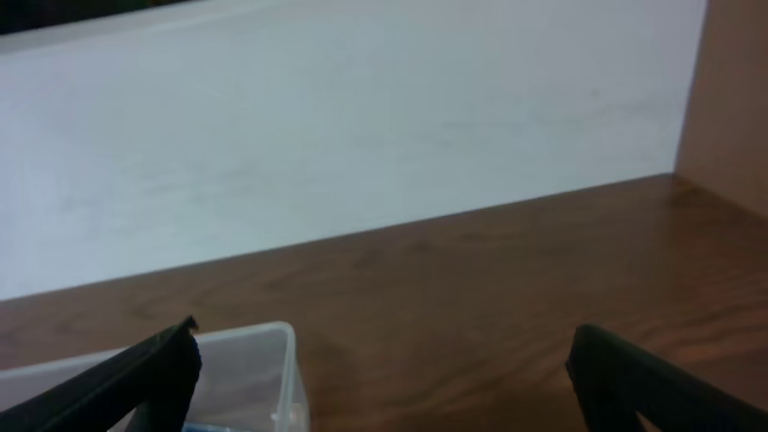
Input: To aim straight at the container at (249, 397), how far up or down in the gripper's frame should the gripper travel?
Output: Down: 25.4 cm.
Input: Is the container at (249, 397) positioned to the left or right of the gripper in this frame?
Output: Left.
